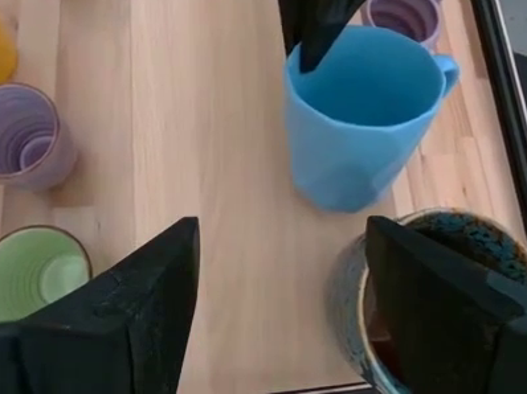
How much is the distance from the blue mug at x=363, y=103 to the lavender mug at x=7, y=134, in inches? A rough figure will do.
I get 13 in.
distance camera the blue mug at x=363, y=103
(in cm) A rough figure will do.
It's about 29 cm away.
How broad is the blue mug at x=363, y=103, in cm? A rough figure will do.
8 cm, roughly.
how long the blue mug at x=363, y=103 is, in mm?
I make the blue mug at x=363, y=103 about 119 mm.
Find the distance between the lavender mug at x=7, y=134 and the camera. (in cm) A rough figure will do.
41 cm from the camera.
